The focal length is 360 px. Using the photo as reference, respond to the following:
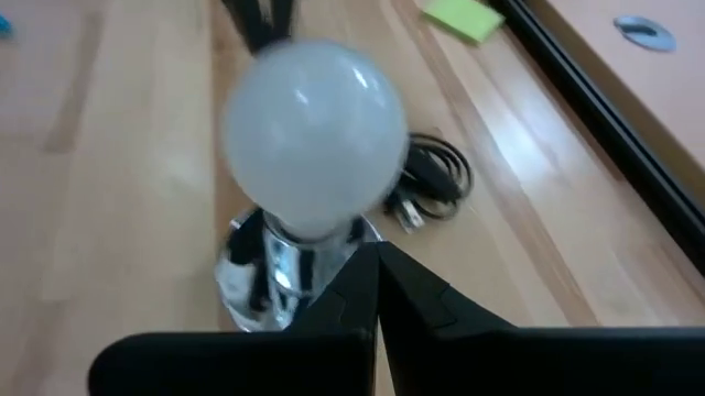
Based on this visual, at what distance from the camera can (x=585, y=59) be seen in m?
0.401

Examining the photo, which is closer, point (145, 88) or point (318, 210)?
point (318, 210)

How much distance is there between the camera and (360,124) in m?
0.117

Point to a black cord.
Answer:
[434, 175]

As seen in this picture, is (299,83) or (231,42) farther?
(231,42)

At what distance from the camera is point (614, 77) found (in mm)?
380

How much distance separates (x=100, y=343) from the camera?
0.608 feet

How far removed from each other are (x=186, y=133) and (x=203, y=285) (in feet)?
0.392

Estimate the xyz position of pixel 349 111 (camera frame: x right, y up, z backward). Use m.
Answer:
(-0.001, 0.028, -0.116)

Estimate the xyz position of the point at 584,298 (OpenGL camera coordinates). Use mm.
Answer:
(155, -67, -239)

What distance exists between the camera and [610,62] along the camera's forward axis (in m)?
0.391

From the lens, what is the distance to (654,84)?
0.381 metres

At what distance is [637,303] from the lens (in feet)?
0.797

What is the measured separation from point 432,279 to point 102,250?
21.0 centimetres

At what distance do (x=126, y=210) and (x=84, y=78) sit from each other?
13.4 cm

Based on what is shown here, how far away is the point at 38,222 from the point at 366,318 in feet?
0.797

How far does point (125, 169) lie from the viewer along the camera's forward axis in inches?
9.51

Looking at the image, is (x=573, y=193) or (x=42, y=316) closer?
(x=42, y=316)
